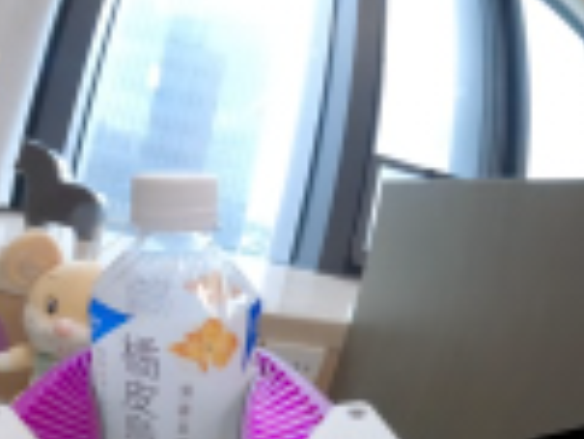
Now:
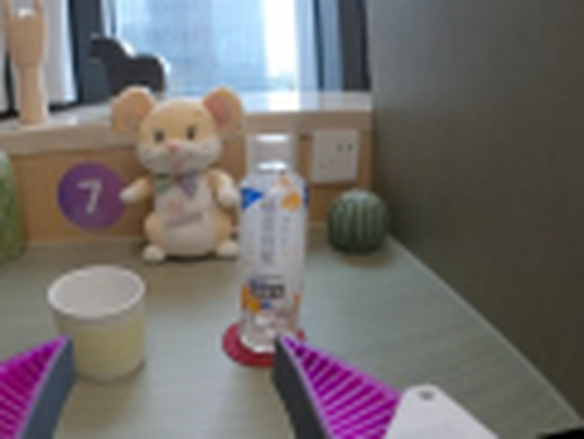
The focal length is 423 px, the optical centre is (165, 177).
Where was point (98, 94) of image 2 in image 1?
[41, 204]
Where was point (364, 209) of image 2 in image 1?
out of view
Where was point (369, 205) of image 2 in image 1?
out of view
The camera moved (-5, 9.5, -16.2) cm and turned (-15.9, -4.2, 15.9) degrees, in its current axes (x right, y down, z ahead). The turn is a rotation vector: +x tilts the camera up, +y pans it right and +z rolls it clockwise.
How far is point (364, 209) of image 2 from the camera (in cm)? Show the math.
Same point in image 1: out of view, so can't triangulate
Depth ~ 58.7 cm
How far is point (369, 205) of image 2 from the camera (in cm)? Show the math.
Same point in image 1: out of view, so can't triangulate
Depth ~ 58.8 cm
